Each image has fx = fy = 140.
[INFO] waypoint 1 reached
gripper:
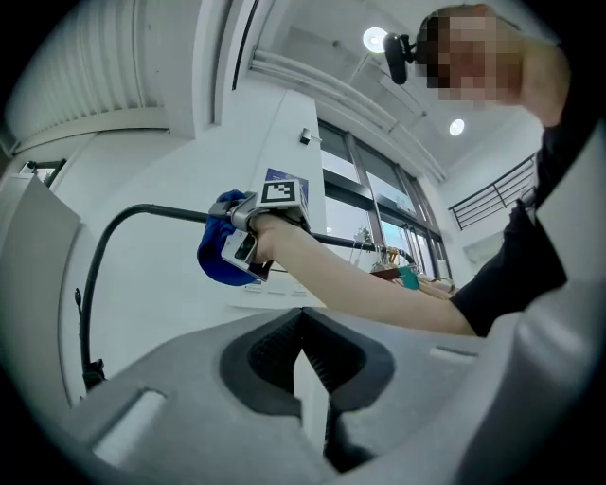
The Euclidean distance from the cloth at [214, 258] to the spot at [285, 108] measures 2.014 metres.
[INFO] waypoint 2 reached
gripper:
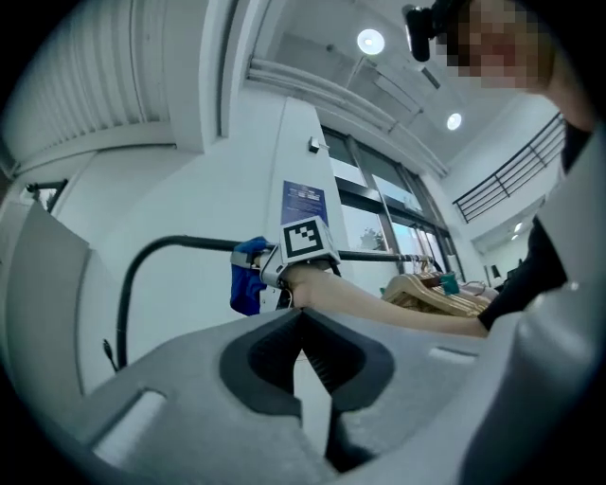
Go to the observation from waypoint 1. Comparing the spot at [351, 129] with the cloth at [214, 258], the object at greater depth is the spot at [351, 129].
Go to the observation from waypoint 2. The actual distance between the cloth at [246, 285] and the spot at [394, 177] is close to 3.699 metres.
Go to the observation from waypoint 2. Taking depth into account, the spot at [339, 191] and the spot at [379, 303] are 1.564 metres apart.
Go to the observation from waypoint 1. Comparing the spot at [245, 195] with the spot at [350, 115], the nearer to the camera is the spot at [245, 195].
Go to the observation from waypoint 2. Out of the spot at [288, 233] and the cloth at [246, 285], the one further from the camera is the cloth at [246, 285].
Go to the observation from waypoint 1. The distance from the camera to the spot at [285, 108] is 1.381 metres.
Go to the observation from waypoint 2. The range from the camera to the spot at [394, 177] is 2.791 metres.
